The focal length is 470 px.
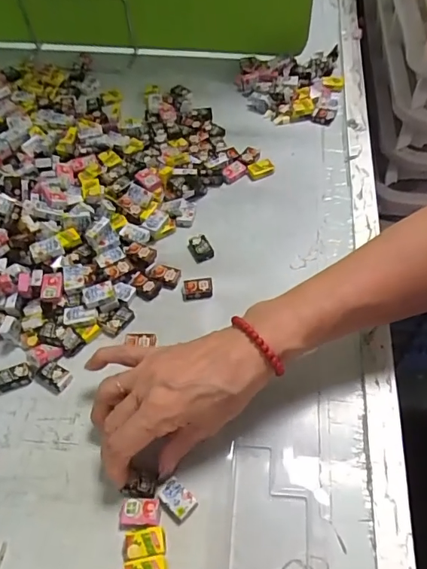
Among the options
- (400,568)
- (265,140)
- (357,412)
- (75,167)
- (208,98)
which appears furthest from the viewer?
(208,98)

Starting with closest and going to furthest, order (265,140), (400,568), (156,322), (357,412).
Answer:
(400,568) → (357,412) → (156,322) → (265,140)

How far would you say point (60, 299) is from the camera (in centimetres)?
41.0

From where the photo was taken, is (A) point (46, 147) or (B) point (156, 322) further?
(A) point (46, 147)

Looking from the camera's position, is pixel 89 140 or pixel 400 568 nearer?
pixel 400 568

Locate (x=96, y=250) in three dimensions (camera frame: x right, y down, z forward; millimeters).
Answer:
(-108, -31, 439)

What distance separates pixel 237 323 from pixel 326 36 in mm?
694

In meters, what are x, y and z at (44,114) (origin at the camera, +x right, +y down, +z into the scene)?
(-0.197, -0.197, 0.560)

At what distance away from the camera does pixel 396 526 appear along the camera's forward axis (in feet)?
1.012

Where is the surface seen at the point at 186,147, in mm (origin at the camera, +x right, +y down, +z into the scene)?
(-31, -156, 546)

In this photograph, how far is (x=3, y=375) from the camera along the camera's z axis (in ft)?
1.258

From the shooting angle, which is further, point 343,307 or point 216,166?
point 216,166

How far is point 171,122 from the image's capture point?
1.840ft

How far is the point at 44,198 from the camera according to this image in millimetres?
456

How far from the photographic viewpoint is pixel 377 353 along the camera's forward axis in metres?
0.389

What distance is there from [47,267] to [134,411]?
176mm

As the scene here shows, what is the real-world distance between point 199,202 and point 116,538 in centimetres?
31.2

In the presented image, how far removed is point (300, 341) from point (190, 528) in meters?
0.147

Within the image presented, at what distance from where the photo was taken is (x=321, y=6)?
2.552 feet

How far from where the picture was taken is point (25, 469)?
1.134 feet

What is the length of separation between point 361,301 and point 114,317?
20.9 centimetres

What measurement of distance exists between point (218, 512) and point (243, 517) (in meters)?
0.017

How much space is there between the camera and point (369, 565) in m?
0.296
